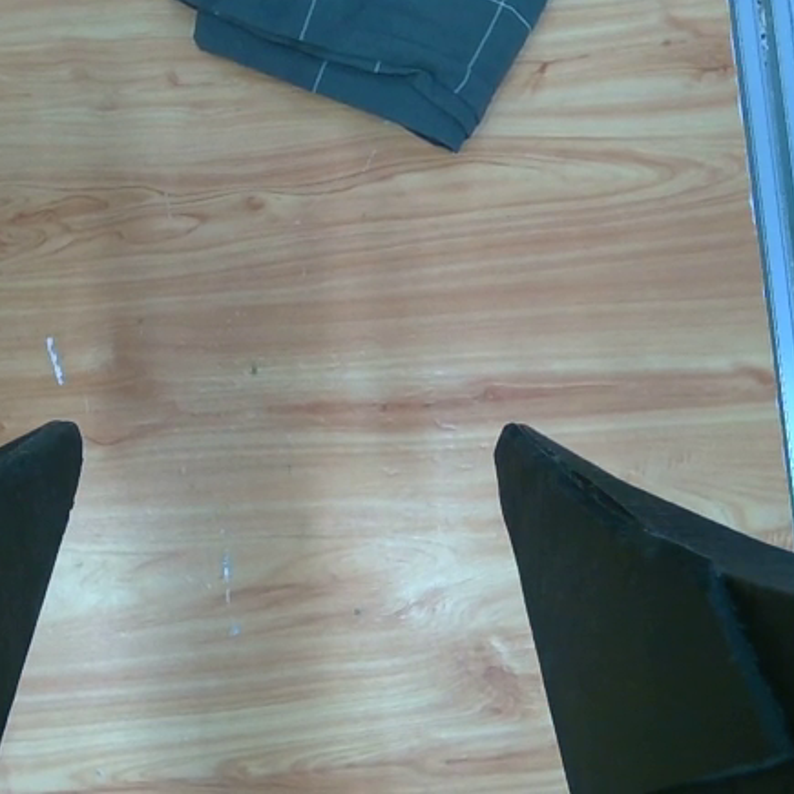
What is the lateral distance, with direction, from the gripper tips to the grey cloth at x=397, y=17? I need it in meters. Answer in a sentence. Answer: Compared with the fingertips, the grey cloth at x=397, y=17 sits off to the side by 0.047 m right.
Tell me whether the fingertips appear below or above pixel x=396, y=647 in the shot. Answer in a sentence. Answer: The fingertips appear above pixel x=396, y=647 in the shot.
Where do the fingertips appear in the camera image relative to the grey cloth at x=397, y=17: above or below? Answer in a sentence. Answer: In the camera image, the fingertips are below the grey cloth at x=397, y=17.
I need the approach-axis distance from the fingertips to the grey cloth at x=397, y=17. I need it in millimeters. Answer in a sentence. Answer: The forward distance from the fingertips along the tool axis to the grey cloth at x=397, y=17 is 273 mm.
